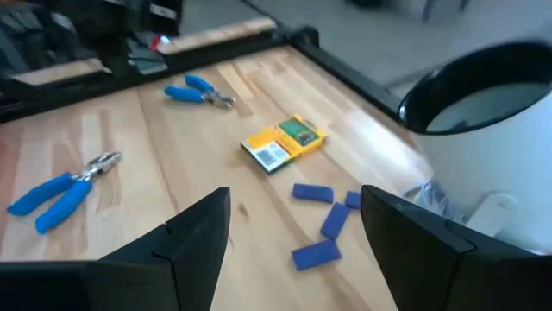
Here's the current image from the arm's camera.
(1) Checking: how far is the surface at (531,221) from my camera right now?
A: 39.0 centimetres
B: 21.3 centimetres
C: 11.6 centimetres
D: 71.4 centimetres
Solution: B: 21.3 centimetres
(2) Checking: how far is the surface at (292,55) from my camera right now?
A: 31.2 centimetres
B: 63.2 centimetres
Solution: B: 63.2 centimetres
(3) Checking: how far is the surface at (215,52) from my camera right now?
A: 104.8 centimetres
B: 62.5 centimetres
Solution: B: 62.5 centimetres
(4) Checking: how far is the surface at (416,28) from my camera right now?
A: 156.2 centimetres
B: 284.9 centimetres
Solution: B: 284.9 centimetres
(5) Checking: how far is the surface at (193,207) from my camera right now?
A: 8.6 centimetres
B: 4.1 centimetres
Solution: A: 8.6 centimetres
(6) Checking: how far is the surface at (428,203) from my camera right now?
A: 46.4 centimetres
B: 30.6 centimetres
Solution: B: 30.6 centimetres
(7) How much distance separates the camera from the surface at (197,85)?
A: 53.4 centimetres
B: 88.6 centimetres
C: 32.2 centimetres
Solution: A: 53.4 centimetres
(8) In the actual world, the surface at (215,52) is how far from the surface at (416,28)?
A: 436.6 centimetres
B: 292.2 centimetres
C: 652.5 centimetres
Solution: B: 292.2 centimetres
